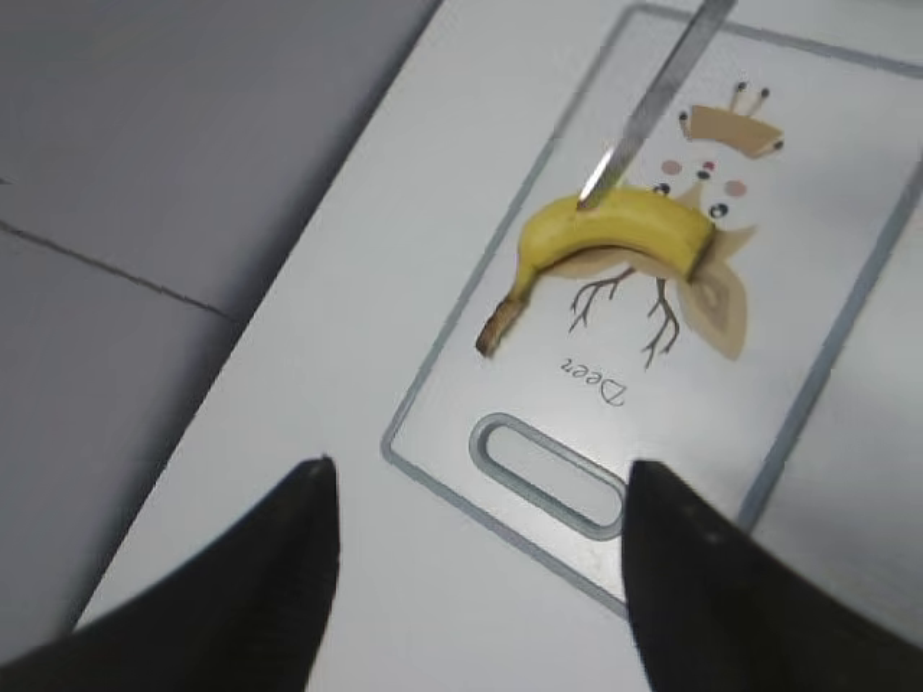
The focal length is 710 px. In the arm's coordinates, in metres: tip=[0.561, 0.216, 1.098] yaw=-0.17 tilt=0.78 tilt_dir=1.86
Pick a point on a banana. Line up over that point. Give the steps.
Banana: at (639, 219)
Where the gripper would land: (699, 554)
Error right in the image ≈ -0.011 m
Error up in the image ≈ 0.189 m
Image right, in the arm's axes = (cos(yaw), sin(yaw)) = (cos(-0.17), sin(-0.17)) = (0.986, -0.169)
Image up, in the arm's axes = (-sin(yaw), cos(yaw)) = (0.169, 0.986)
Move = error right × image right + error up × image up = -0.011 × (0.986, -0.169) + 0.189 × (0.169, 0.986) = (0.021, 0.188) m
Target = tip + move = (0.561, 0.216) + (0.021, 0.188) = (0.582, 0.404) m
Distance to move = √(0.021² + 0.188²) = 0.189 m
Lined up before moving (within 0.02 m)? 0.189 ≥ 0.02, so no
